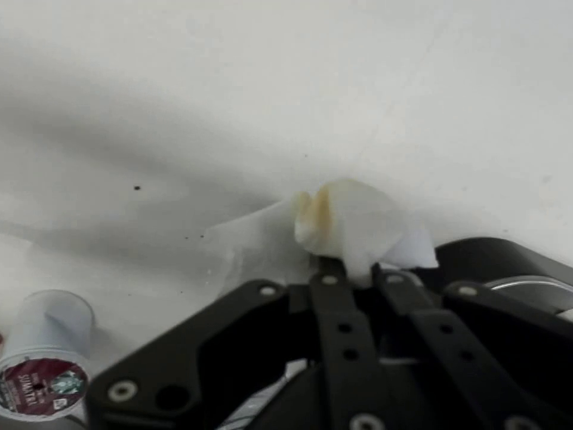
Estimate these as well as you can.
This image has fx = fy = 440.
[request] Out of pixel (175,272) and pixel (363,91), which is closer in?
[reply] pixel (363,91)
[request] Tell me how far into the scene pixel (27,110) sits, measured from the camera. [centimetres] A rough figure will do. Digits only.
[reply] 17
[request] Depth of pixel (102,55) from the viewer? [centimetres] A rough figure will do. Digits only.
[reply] 17
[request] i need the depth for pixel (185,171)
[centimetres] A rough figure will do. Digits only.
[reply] 20
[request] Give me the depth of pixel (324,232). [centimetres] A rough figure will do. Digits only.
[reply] 15
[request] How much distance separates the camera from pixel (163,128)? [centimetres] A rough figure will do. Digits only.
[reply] 19
